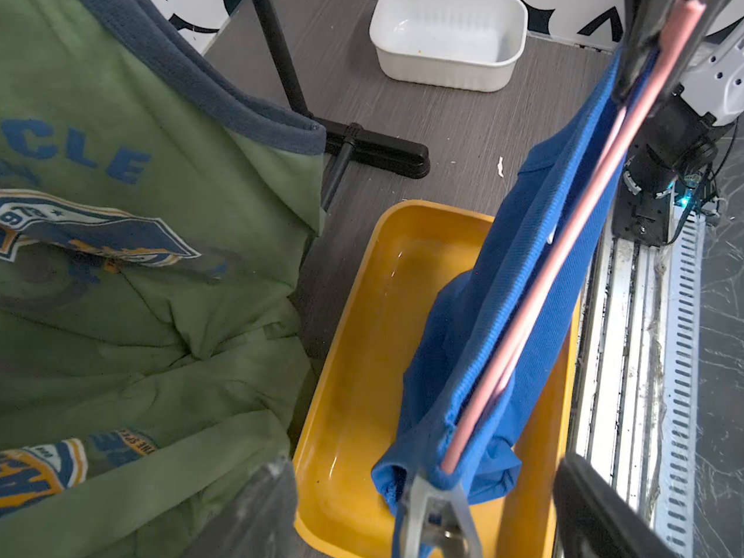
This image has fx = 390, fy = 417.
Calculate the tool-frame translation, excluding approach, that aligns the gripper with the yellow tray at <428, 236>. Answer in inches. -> Right: 0.6 in, down: 5.0 in
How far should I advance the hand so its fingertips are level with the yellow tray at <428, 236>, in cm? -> Around 41.8 cm
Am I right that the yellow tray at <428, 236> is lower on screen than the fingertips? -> No
